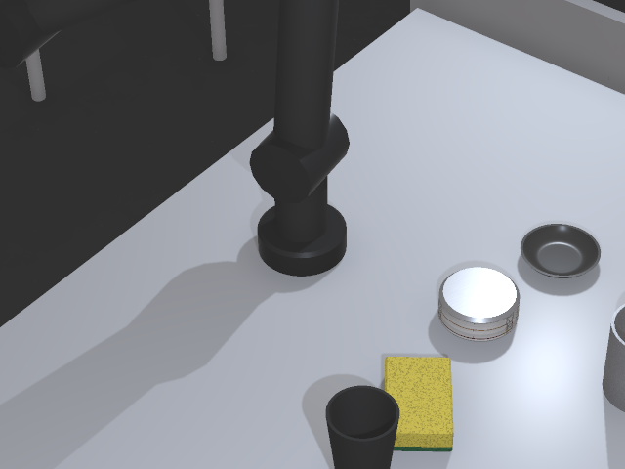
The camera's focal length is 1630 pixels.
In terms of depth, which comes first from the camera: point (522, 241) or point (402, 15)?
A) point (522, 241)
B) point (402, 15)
A) point (522, 241)
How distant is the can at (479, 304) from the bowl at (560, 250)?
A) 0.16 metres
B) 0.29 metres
A) 0.16 metres
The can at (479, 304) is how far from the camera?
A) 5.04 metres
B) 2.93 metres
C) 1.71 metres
C) 1.71 metres
